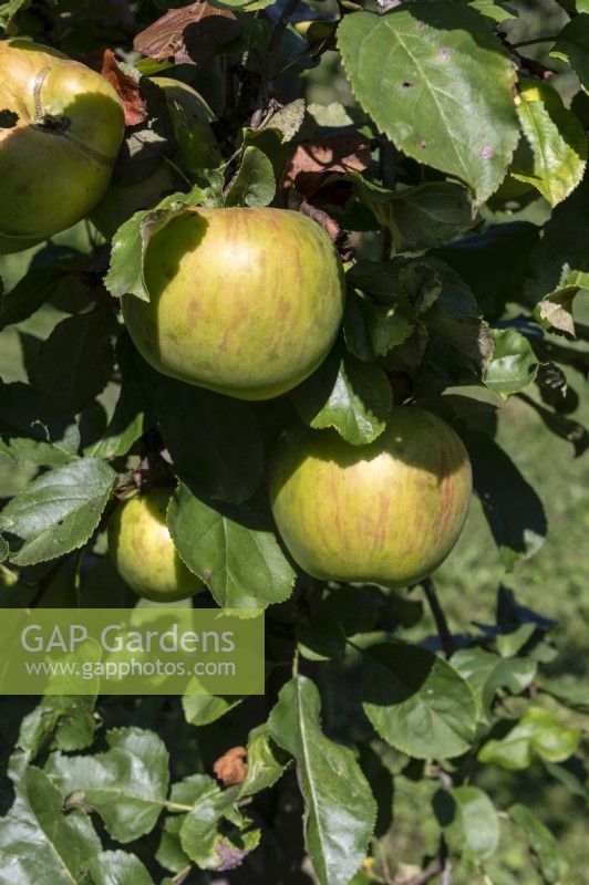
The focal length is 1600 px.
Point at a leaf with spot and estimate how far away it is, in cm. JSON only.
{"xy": [229, 552], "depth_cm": 60.9}
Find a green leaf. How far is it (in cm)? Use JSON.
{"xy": [506, 500], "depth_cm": 73.3}
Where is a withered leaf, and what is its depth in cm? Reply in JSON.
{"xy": [324, 160], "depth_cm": 57.7}
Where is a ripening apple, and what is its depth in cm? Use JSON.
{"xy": [238, 301], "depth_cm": 52.9}
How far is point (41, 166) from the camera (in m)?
0.54
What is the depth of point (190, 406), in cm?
61.1
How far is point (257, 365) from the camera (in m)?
0.54
